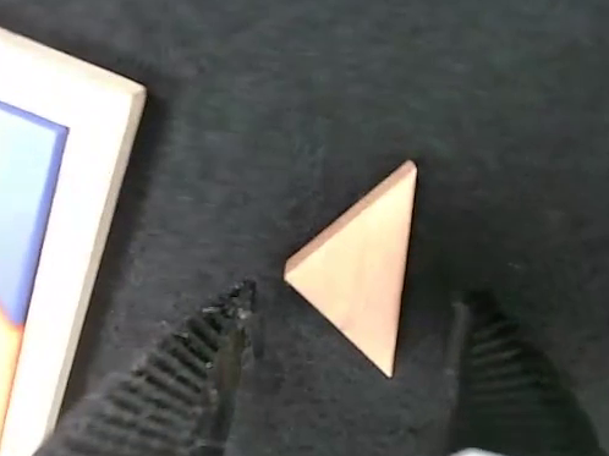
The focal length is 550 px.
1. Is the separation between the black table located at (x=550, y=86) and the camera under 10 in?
yes
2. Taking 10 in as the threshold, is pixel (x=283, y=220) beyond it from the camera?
no
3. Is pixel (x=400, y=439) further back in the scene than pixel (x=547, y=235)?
yes
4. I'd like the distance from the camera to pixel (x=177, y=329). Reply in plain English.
Estimated at 4.3 in.
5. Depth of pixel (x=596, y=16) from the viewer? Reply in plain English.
I'd estimate 4.1 in.
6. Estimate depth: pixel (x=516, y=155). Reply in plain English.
It's 4.6 in away.
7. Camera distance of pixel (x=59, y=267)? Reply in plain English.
Close to 4.8 in.
